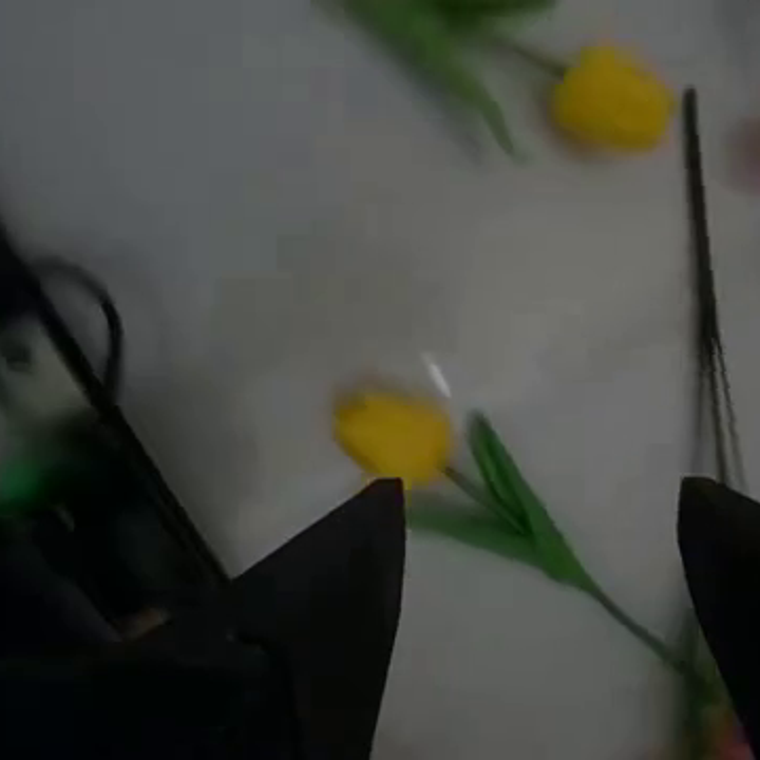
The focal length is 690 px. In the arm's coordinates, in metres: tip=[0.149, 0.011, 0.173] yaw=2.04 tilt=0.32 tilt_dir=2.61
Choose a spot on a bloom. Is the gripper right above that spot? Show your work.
Bloom: pixel (391, 429)
Spot straight below the gripper: (390, 356)
Gap right in the picture ≈ -0.003 m
Gap up in the picture ≈ -0.025 m
Picture right, in the arm's axes = (cos(yaw), sin(yaw)) = (cos(2.04), sin(2.04)) = (-0.452, 0.892)
Picture up, in the arm's axes = (-sin(yaw), cos(yaw)) = (-0.892, -0.452)
Move = gap right × picture right + gap up × picture up = -0.003 × (-0.452, 0.892) + (-0.025) × (-0.892, -0.452) = (0.024, 0.009) m
Target = tip + move = (0.149, 0.011) + (0.024, 0.009) = (0.173, 0.020) m
Distance to move = √(0.024² + 0.009²) = 0.026 m
Lined up (within 0.02 m)? 0.026 ≥ 0.02, so no
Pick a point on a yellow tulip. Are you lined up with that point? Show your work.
Yellow tulip: pixel (613, 102)
Spot straight below the gripper: (390, 356)
Gap right in the picture ≈ 0.084 m
Gap up in the picture ≈ 0.099 m
Picture right, in the arm's axes = (cos(yaw), sin(yaw)) = (cos(2.04), sin(2.04)) = (-0.452, 0.892)
Picture up, in the arm's axes = (-sin(yaw), cos(yaw)) = (-0.892, -0.452)
Move = gap right × picture right + gap up × picture up = 0.084 × (-0.452, 0.892) + 0.099 × (-0.892, -0.452) = (-0.126, 0.030) m
Target = tip + move = (0.149, 0.011) + (-0.126, 0.030) = (0.023, 0.041) m
Distance to move = √((-0.126)² + 0.030²) = 0.130 m
Lined up (within 0.02 m)? 0.130 ≥ 0.02, so no
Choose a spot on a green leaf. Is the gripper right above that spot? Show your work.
Green leaf: pixel (509, 486)
Spot straight below the gripper: (390, 356)
Gap right in the picture ≈ 0.052 m
Gap up in the picture ≈ -0.061 m
Picture right, in the arm's axes = (cos(yaw), sin(yaw)) = (cos(2.04), sin(2.04)) = (-0.452, 0.892)
Picture up, in the arm's axes = (-sin(yaw), cos(yaw)) = (-0.892, -0.452)
Move = gap right × picture right + gap up × picture up = 0.052 × (-0.452, 0.892) + (-0.061) × (-0.892, -0.452) = (0.031, 0.074) m
Target = tip + move = (0.149, 0.011) + (0.031, 0.074) = (0.180, 0.085) m
Distance to move = √(0.031² + 0.074²) = 0.080 m
Lined up (within 0.02 m)? 0.080 ≥ 0.02, so no
